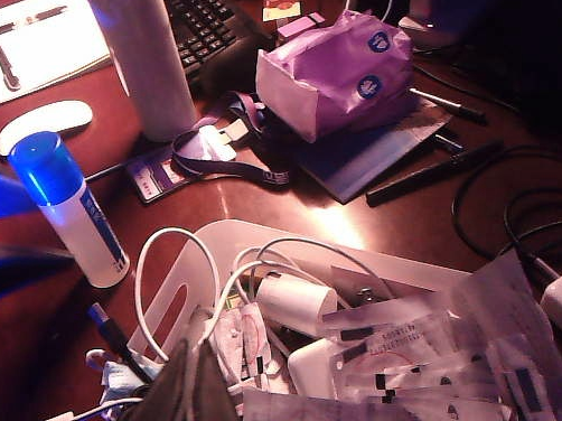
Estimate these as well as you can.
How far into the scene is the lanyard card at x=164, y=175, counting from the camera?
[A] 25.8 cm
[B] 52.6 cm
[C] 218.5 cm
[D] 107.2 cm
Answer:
B
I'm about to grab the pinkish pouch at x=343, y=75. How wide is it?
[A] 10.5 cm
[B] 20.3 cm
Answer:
A
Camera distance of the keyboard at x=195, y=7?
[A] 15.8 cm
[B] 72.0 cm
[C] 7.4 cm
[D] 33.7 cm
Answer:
B
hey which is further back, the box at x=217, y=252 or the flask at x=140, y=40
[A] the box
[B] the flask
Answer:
B
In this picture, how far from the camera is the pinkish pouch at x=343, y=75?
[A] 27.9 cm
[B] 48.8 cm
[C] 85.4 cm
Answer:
B
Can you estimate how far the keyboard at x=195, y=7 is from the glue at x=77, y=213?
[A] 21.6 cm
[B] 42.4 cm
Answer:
B
